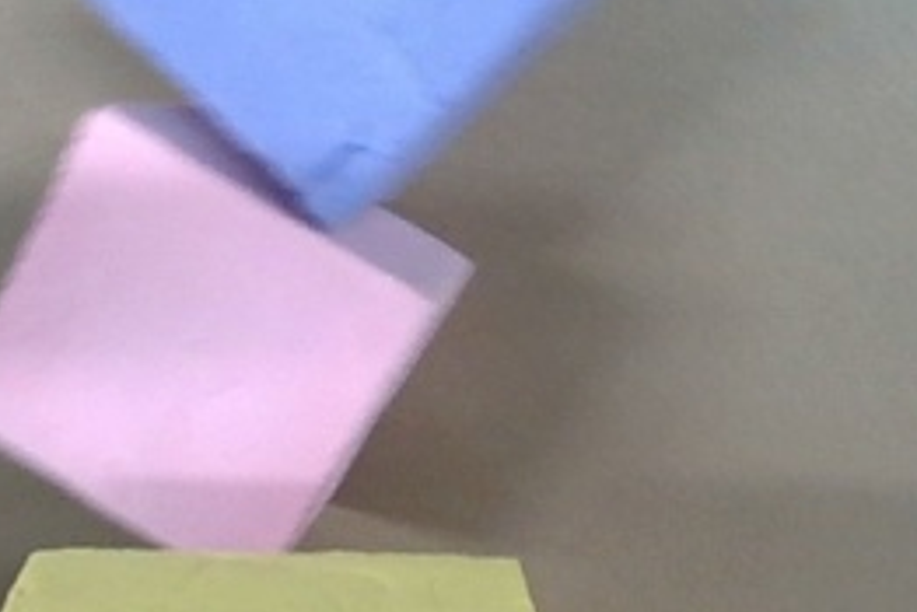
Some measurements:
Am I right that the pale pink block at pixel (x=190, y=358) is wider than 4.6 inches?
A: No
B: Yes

A: No

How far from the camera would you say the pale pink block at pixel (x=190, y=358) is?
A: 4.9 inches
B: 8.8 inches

B: 8.8 inches

